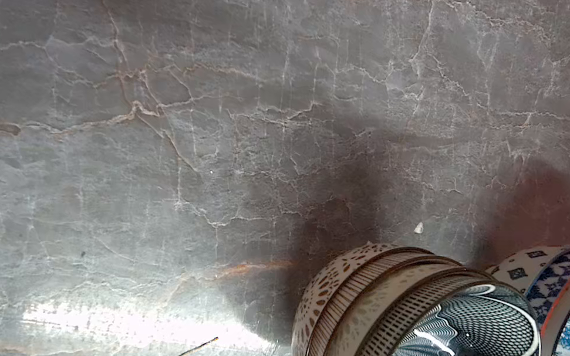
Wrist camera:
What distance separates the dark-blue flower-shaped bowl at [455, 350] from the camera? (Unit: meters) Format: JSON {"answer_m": 0.235}
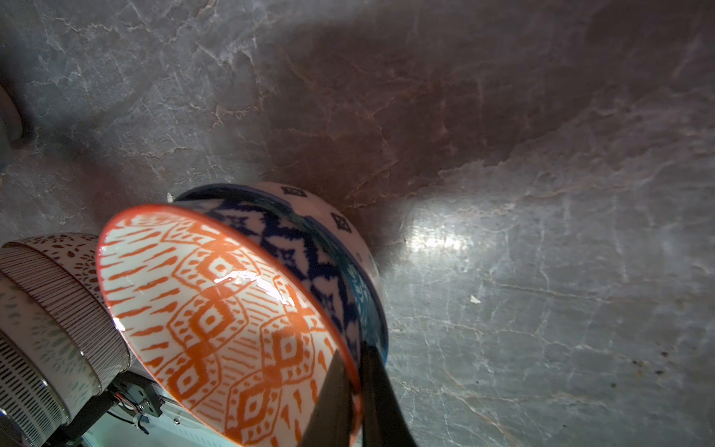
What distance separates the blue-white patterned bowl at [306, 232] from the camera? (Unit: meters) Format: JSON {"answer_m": 0.085}
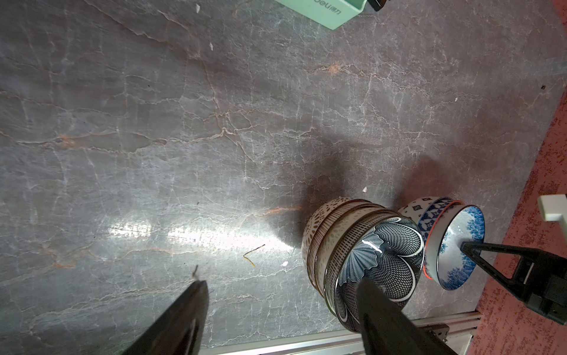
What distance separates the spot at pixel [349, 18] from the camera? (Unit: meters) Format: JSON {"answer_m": 0.206}
